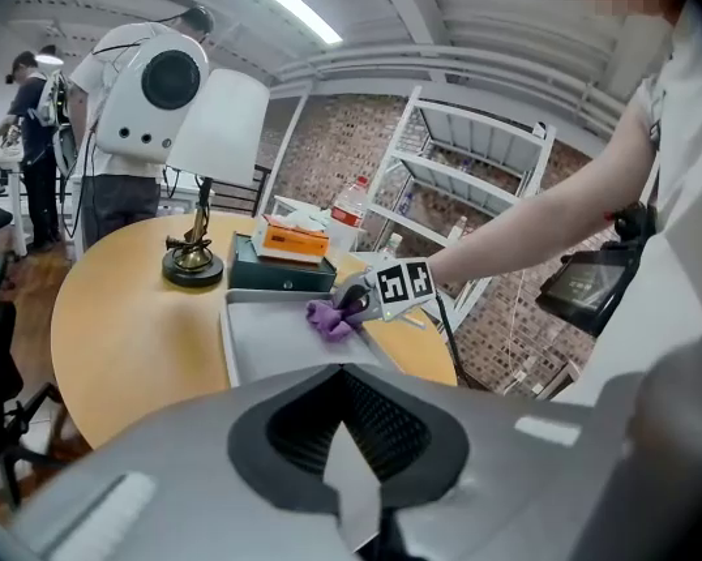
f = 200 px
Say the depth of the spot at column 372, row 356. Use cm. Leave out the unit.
39.9
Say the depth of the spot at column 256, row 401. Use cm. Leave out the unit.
6.6
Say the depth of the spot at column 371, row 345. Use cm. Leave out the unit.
41.8
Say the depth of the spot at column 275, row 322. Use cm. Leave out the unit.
37.2
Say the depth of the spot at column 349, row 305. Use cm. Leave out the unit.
40.1
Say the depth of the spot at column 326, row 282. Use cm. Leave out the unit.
49.1
